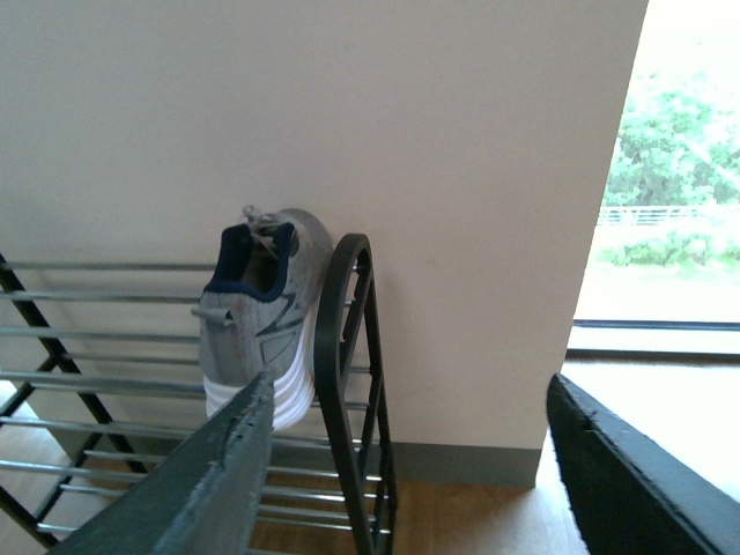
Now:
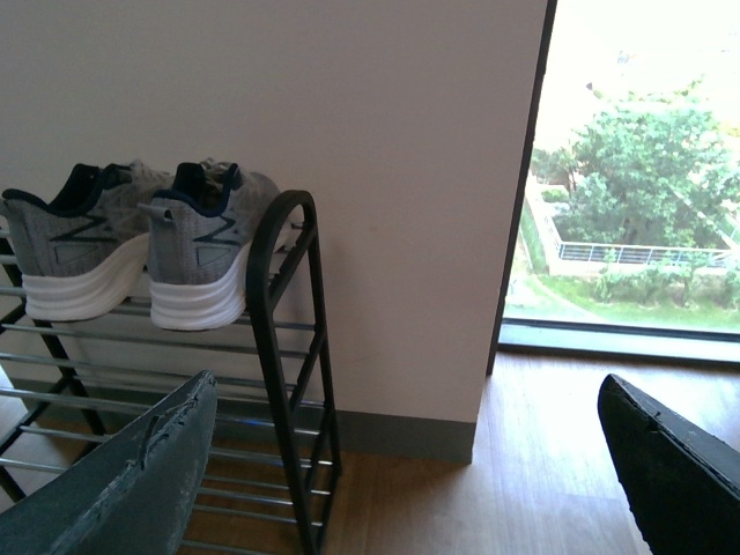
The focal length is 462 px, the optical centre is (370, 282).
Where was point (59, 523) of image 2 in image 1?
on the gripper
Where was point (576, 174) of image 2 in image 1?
hidden
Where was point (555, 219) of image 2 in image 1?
hidden
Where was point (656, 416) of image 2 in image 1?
on the gripper
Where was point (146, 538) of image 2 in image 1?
on the gripper
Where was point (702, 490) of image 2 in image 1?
on the gripper
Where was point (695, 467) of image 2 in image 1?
on the gripper
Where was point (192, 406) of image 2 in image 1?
on the gripper
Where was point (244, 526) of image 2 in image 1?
out of view
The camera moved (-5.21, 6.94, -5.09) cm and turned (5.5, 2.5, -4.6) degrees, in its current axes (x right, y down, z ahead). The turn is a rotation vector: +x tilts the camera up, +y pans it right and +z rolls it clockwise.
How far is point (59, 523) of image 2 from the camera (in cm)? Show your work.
Same point in image 1: it moves with the camera, so can't triangulate
Depth ≈ 5.9 cm
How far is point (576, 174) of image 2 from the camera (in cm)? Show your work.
Same point in image 1: hidden, so can't triangulate
Depth ≈ 97.0 cm
